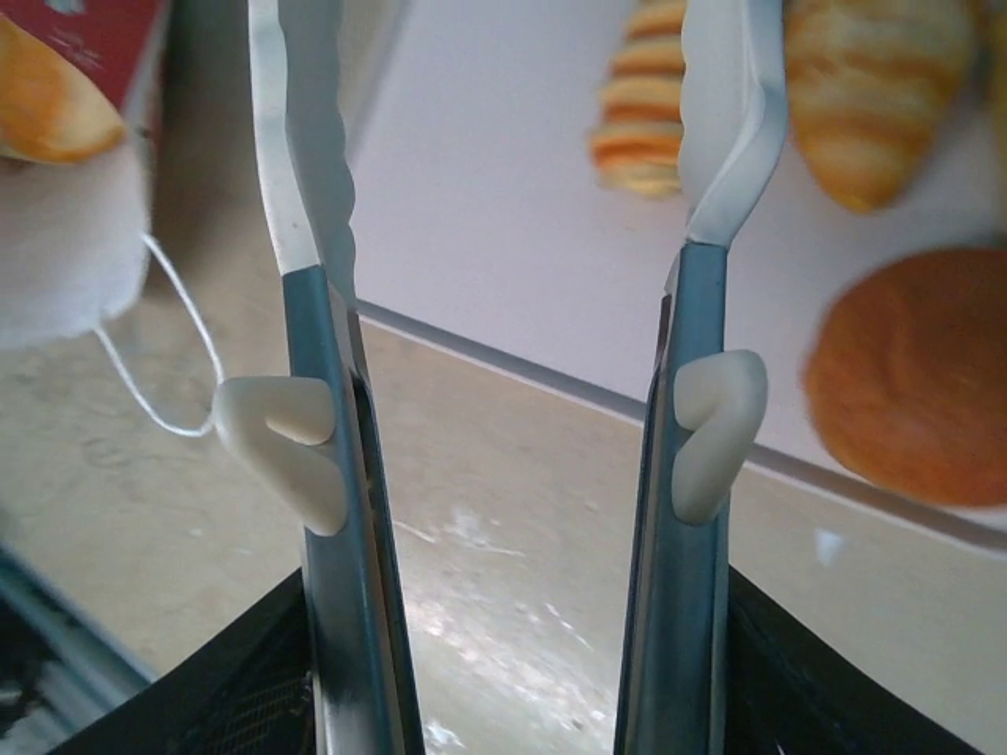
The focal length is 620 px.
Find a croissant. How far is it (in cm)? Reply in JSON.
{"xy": [875, 66], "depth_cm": 22.4}
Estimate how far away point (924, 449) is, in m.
0.202
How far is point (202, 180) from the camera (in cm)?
42.1
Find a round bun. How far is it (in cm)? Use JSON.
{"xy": [907, 365], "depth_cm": 20.2}
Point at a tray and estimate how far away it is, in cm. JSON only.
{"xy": [497, 258], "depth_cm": 32.0}
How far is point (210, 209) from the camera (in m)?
0.414
